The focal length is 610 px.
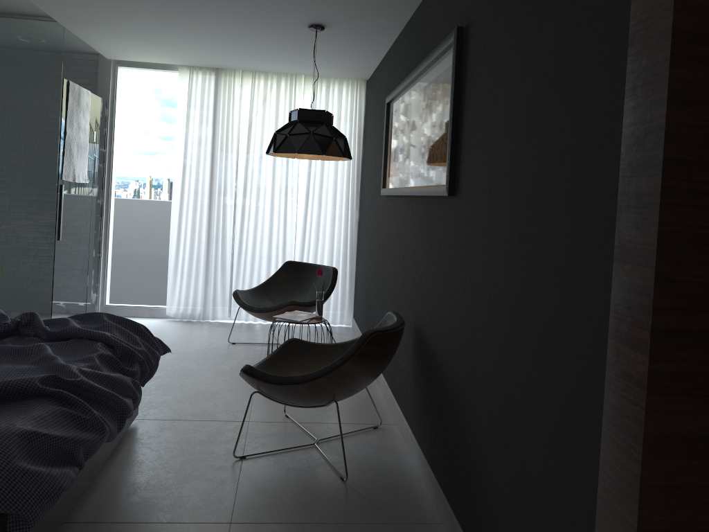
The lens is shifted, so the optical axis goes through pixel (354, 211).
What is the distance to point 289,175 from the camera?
6107 mm

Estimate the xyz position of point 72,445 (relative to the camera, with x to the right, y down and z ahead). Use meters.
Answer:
(-0.95, 0.79, 2.06)

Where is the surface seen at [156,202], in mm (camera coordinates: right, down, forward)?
(-1974, -87, 6085)

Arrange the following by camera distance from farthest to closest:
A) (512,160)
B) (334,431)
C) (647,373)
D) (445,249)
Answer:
1. (334,431)
2. (445,249)
3. (512,160)
4. (647,373)

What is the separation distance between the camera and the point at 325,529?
2.39 m

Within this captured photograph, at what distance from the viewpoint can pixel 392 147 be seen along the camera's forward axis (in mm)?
4309

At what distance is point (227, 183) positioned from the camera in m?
6.04

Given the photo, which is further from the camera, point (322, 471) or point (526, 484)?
point (322, 471)

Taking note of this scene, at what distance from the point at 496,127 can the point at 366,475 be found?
1762mm

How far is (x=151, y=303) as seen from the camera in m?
6.11

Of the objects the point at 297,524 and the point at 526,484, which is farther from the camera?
the point at 297,524

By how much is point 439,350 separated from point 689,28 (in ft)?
6.93

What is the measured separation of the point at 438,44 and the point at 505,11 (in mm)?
1003

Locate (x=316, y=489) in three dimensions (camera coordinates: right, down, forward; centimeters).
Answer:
(-17, 123, 272)

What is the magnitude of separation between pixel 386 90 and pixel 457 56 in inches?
88.2

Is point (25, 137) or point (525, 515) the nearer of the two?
point (525, 515)

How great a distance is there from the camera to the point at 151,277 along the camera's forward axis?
20.0 ft

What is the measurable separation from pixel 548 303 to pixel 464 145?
1.03m

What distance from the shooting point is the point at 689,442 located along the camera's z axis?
2.73 feet

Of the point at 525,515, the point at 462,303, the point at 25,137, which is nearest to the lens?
the point at 525,515

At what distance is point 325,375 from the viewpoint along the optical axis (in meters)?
2.81

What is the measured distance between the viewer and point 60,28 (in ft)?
15.6

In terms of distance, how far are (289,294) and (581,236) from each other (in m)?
4.24
